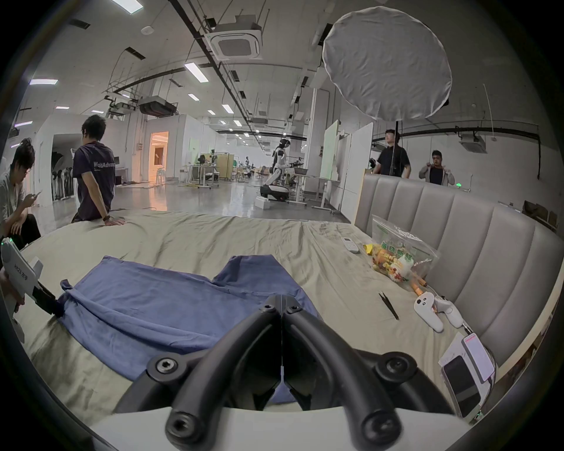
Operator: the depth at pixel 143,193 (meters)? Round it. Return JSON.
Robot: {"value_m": 3.7}
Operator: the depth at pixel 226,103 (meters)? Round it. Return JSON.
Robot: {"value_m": 5.7}
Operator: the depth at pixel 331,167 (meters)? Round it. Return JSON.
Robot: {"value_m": 3.6}
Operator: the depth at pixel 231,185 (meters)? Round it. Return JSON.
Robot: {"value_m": 5.8}
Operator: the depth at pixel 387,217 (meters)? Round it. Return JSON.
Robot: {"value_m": 0.7}
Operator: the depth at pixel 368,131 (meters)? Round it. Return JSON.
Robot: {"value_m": 2.2}
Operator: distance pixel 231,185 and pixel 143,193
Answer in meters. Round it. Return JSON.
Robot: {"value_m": 3.1}
